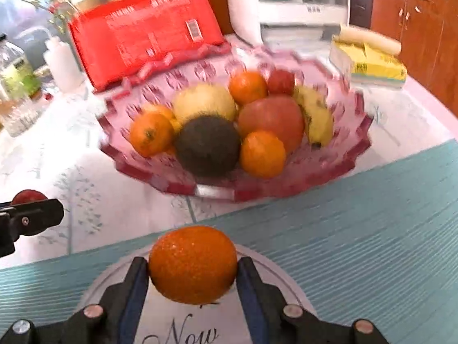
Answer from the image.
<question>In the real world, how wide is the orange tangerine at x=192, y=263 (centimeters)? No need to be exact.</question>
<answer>About 4 centimeters.</answer>
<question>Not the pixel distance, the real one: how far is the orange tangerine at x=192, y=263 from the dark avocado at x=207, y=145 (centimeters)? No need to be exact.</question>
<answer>About 11 centimeters.</answer>
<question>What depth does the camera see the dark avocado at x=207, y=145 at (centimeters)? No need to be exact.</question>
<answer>About 19 centimeters.</answer>
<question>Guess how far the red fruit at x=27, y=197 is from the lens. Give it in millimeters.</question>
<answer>About 150 millimeters.</answer>
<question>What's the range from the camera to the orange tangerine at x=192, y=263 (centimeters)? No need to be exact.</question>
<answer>About 10 centimeters.</answer>
